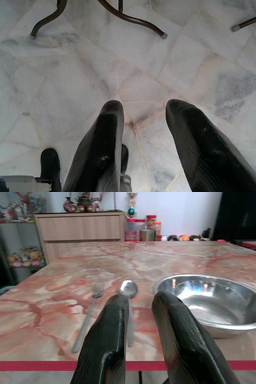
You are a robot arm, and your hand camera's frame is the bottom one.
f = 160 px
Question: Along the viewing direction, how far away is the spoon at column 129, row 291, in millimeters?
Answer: 345 mm.

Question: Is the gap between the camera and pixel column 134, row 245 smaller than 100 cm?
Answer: Yep.

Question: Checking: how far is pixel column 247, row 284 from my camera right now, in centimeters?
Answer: 39.2 cm.

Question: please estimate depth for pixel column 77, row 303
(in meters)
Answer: 0.327 m.

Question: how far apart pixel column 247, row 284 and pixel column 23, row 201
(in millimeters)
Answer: 1737 mm.

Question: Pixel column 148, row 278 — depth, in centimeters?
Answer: 44.3 cm.

